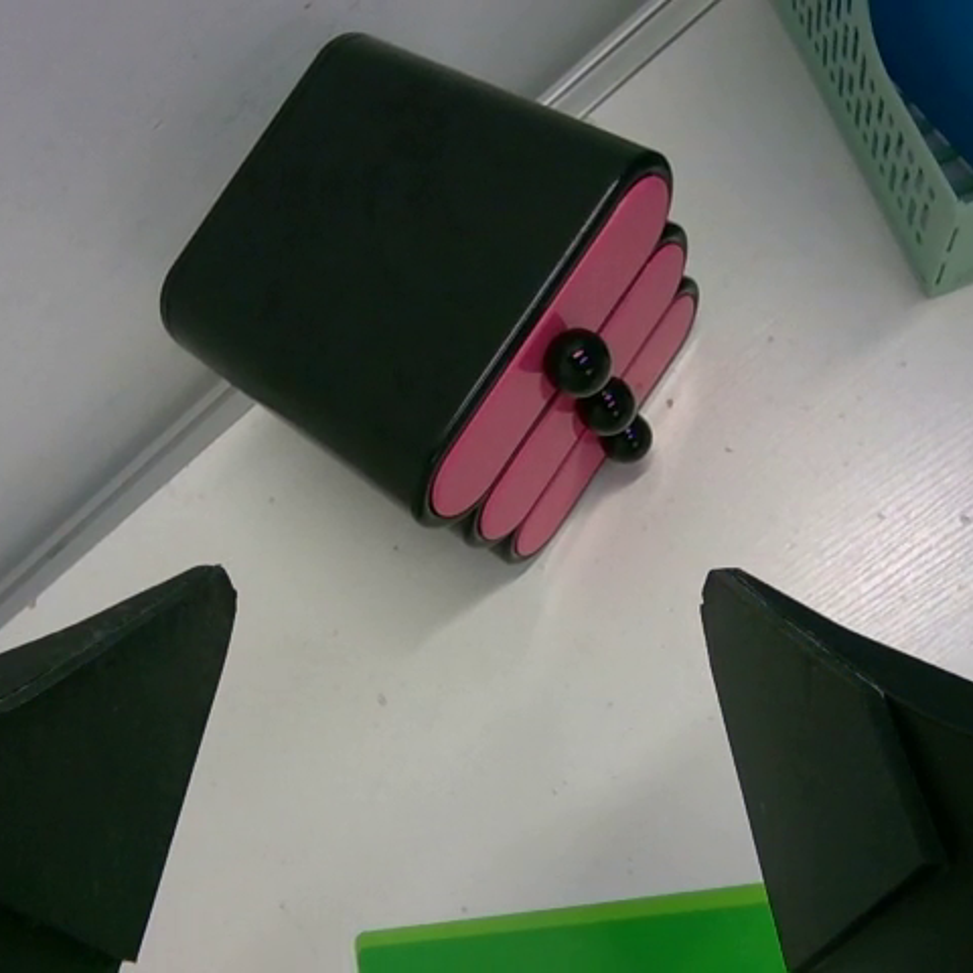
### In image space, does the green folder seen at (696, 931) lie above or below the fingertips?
below

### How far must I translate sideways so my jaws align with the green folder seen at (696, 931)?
right by 0.111 metres

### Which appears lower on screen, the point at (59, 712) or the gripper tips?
the point at (59, 712)

